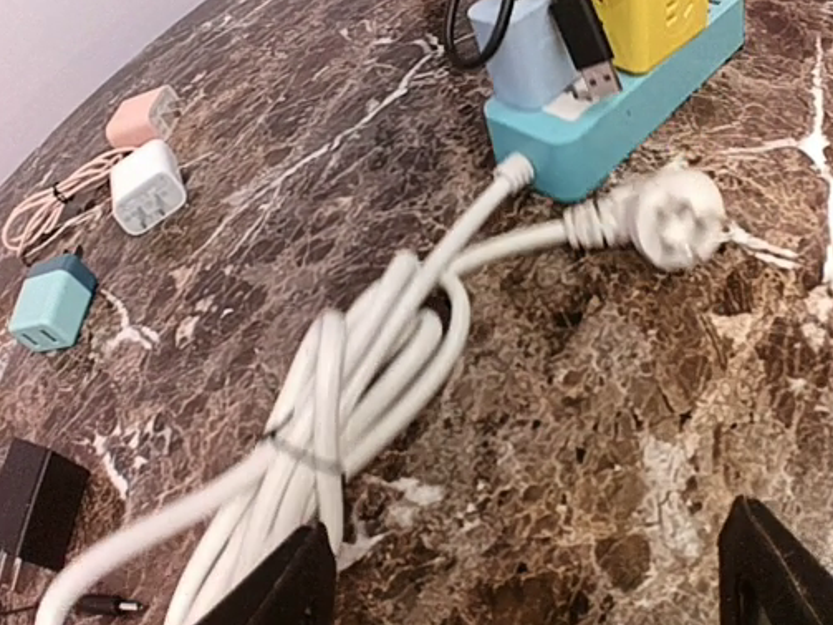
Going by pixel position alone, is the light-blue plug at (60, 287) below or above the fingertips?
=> above
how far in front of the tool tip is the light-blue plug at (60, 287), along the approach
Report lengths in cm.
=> 14 centimeters
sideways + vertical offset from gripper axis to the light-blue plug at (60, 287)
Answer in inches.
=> left: 9 inches, then down: 1 inch
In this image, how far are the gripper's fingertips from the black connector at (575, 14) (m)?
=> 0.18 meters
